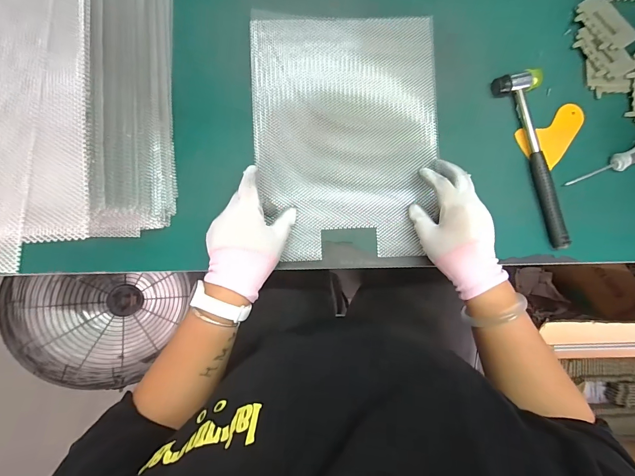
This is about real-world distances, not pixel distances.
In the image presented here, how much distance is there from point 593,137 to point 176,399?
62.2 cm

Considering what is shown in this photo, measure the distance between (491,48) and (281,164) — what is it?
339mm

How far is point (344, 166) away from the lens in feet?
1.565

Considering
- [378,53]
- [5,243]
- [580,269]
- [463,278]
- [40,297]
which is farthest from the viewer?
[580,269]

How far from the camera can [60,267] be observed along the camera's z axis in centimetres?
54.2

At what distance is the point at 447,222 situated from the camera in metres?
0.397

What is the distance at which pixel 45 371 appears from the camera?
845 mm

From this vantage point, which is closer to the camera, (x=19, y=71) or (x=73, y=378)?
(x=19, y=71)

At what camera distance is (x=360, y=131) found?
0.478 meters

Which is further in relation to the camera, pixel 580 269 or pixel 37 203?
pixel 580 269

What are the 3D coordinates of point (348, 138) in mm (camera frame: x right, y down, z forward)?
(45, -139, 477)

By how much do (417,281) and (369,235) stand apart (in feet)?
0.541

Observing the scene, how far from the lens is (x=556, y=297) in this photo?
103.7cm

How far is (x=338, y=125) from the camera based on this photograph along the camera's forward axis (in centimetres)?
47.8

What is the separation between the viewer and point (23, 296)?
32.07 inches

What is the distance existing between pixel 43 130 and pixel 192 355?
25.8 cm

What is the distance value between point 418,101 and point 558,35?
0.219 metres

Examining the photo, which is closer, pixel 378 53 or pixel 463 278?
pixel 463 278

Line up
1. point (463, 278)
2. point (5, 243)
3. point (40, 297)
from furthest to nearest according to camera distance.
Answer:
point (40, 297), point (463, 278), point (5, 243)

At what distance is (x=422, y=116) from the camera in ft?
1.509

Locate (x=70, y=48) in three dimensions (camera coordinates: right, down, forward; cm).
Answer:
(-22.3, -17.3, 33.2)

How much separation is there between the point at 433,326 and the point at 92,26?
1.878ft

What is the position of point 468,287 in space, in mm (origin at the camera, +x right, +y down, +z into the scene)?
(177, 58, 387)
